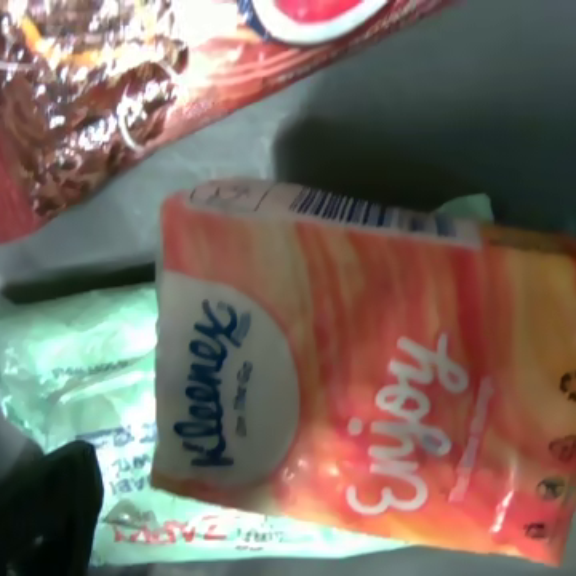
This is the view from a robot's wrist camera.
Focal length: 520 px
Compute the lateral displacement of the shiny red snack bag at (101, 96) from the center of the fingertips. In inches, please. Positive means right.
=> -1.7
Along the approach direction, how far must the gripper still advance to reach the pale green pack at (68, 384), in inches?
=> 1.2
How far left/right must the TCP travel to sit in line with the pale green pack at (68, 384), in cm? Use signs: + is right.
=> -6.5
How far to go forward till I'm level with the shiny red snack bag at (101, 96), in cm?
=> 3.0
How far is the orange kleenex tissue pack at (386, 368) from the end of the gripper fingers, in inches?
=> 1.2
